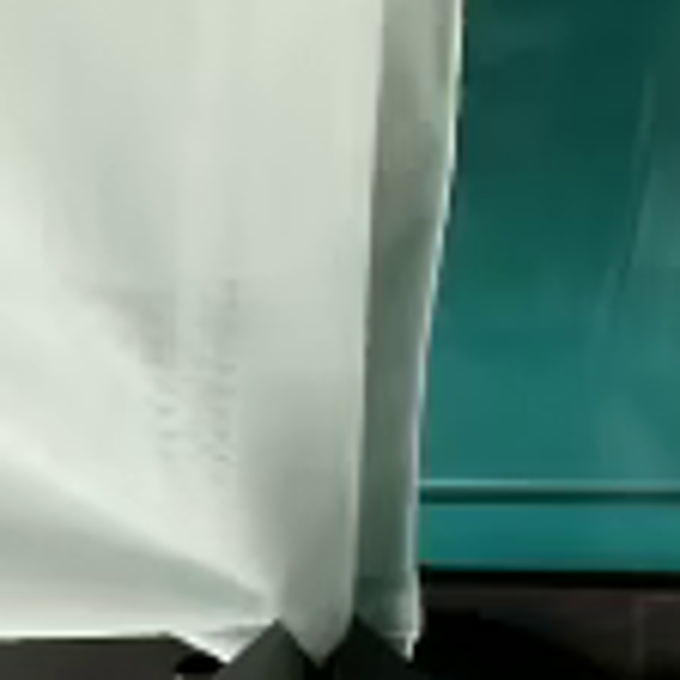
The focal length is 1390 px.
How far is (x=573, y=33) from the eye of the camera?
0.655 feet

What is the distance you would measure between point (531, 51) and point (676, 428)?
73 millimetres

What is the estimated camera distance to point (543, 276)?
22.5 centimetres

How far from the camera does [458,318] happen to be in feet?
0.760

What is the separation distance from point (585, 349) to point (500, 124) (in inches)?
1.71

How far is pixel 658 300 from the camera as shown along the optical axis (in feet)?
0.737

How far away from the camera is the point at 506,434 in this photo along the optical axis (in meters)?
0.245

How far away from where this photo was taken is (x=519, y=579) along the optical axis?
26.6cm

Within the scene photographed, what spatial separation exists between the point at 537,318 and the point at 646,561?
58 millimetres

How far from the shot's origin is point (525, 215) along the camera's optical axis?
0.717 ft

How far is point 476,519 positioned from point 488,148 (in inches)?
3.03

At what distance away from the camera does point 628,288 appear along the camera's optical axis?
22.4cm

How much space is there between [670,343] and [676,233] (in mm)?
21

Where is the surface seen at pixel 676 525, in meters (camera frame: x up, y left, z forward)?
(-0.033, -0.060, 0.252)

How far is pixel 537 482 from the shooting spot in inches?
9.86

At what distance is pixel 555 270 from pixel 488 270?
10 mm

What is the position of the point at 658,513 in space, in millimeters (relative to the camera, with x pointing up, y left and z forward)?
(-31, -57, 251)

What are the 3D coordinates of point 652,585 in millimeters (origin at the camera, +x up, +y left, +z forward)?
(-46, -58, 262)
